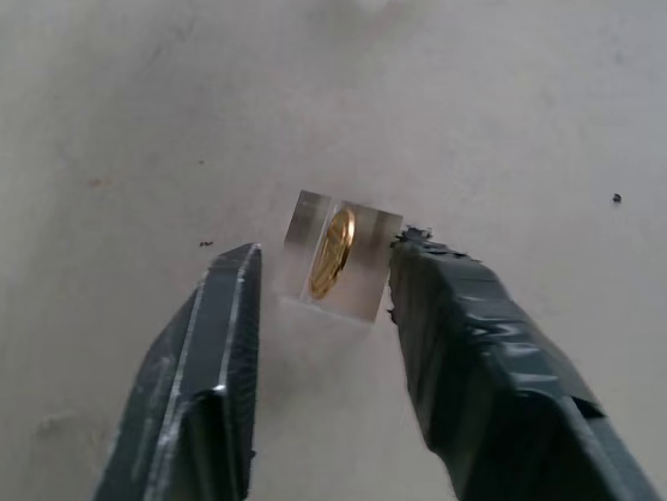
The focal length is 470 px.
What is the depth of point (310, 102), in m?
0.148
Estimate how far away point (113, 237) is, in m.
0.139
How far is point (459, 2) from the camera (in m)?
0.155
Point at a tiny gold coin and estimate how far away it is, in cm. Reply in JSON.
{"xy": [335, 246], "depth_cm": 11.1}
